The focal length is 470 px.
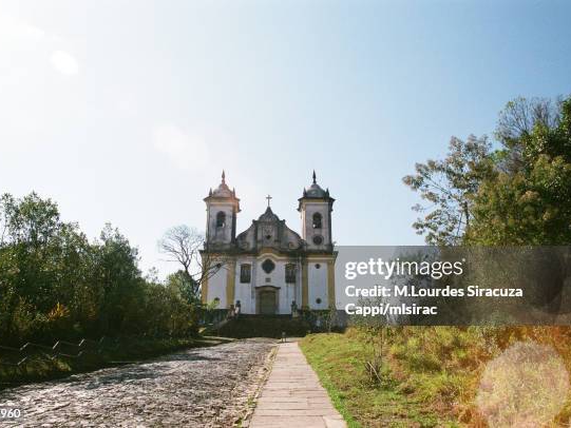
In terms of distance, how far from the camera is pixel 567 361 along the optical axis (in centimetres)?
742

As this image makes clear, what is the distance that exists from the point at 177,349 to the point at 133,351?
4417 millimetres

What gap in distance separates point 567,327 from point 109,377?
11.0 m

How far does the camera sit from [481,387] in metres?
6.81

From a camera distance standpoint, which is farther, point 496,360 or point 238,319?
point 238,319

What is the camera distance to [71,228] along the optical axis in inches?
832

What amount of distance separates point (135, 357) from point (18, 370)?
639cm

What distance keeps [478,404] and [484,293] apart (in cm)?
694

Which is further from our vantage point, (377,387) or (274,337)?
(274,337)

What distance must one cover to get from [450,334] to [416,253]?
25.8 feet

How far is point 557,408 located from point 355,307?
7.28m

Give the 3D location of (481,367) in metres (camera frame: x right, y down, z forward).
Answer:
(3.28, 2.57, 7.86)

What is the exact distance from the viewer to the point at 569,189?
11.7 metres

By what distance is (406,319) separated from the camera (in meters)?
15.5

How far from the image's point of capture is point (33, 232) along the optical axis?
21409mm

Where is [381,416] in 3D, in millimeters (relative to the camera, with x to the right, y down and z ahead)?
(1341, 2844, 6546)

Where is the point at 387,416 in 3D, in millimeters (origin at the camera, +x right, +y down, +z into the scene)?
(1425, 2835, 6528)

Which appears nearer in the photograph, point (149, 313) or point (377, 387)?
point (377, 387)

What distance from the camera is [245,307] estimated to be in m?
39.7

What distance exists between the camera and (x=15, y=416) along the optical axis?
21.7 ft

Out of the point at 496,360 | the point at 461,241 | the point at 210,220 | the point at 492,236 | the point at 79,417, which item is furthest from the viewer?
the point at 210,220

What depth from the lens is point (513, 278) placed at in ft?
39.5

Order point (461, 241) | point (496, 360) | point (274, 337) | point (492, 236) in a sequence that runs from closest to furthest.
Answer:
point (496, 360)
point (492, 236)
point (461, 241)
point (274, 337)
